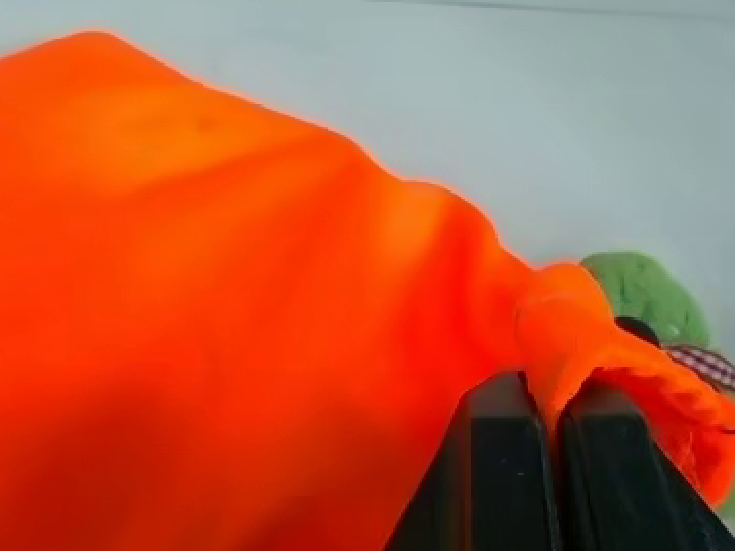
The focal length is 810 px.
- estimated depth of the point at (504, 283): 17.3cm.
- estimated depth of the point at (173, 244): 16.6cm.
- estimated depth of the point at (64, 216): 16.5cm.
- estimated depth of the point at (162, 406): 14.3cm.
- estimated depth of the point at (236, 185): 18.1cm.
